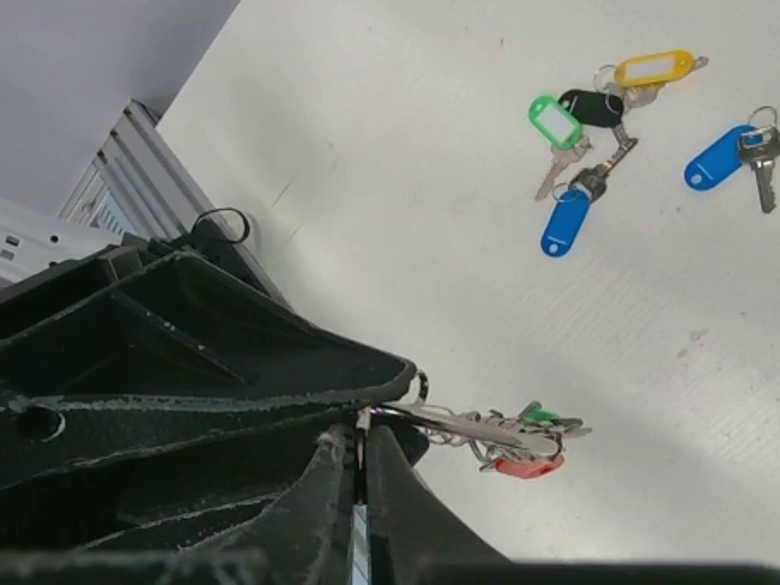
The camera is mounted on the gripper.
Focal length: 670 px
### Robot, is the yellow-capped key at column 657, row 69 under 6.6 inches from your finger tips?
No

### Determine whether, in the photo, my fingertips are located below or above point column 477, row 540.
Above

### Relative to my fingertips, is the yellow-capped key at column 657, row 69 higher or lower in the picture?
Higher

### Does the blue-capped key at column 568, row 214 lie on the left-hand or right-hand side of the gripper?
Right

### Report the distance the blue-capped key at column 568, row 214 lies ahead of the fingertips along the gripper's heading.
28.5 centimetres

